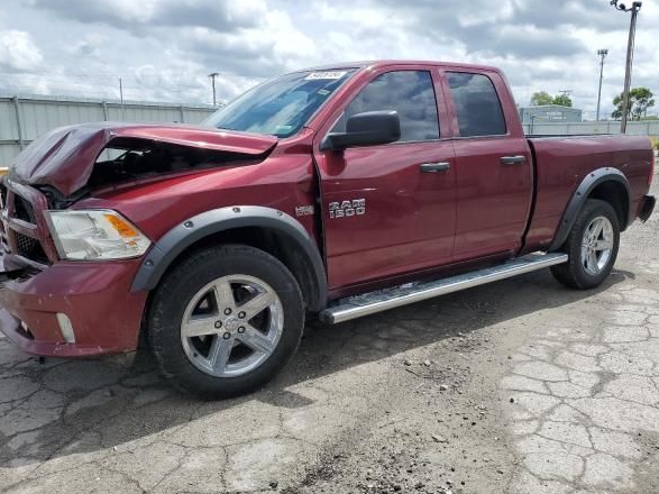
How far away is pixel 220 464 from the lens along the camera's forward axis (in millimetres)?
2654

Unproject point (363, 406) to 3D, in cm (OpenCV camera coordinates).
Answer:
(18, 88, 318)

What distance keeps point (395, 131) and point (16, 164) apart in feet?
7.45

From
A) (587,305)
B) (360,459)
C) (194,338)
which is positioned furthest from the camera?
(587,305)

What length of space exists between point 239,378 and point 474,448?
4.23ft

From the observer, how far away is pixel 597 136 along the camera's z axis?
5.28 meters

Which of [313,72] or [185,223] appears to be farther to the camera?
[313,72]

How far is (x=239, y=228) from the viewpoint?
129 inches

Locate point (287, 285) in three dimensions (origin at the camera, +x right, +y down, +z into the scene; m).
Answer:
(-0.23, 0.22, 3.27)

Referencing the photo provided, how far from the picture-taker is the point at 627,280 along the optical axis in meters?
5.72

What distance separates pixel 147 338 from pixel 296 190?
1.14 meters

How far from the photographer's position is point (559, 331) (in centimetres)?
432

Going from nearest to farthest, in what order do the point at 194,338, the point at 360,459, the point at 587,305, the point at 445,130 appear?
the point at 360,459
the point at 194,338
the point at 445,130
the point at 587,305

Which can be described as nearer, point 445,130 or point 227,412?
point 227,412

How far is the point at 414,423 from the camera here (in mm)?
2995

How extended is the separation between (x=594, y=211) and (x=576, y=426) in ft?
8.97

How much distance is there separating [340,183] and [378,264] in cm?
64

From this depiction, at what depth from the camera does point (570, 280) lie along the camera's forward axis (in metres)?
5.20

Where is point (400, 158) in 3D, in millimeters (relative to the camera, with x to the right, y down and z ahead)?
(454, -566, 3722)

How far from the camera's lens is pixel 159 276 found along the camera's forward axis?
2.88 meters

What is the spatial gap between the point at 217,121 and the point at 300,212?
1320 millimetres

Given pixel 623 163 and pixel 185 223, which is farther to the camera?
pixel 623 163

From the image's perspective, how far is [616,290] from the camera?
5.37 m
